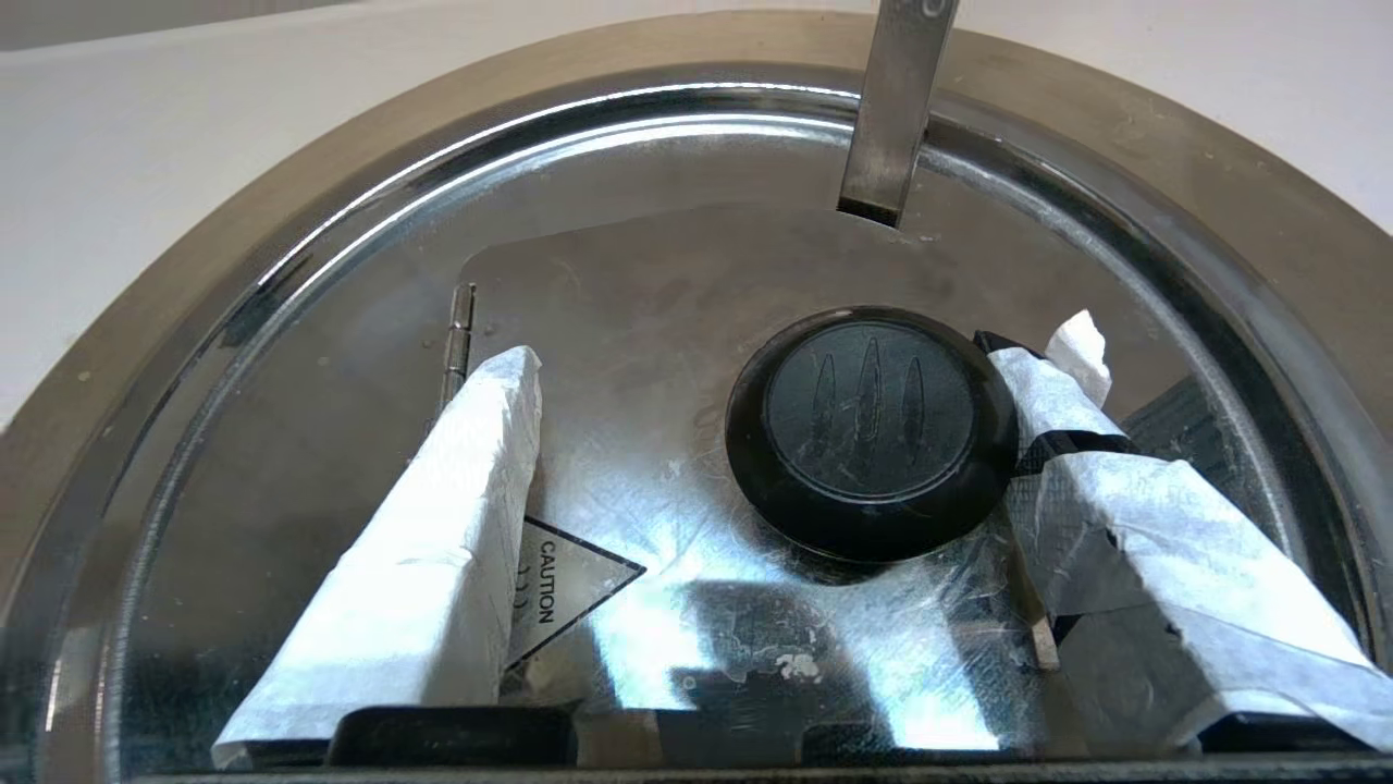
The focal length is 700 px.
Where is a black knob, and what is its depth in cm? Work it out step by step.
Pixel: (872, 426)
Endpoints: (724, 435), (1016, 435)
Apparent span = 1016 − 724 = 292 px
Real span ≈ 4.0 cm
Depth = focal length × real span / apparent span = 700 × 4.0 / 292 = 9.6 cm
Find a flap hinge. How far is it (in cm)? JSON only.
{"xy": [458, 339], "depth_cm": 14.8}
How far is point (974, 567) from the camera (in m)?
0.108
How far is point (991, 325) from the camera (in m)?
0.142
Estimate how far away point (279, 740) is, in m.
0.058
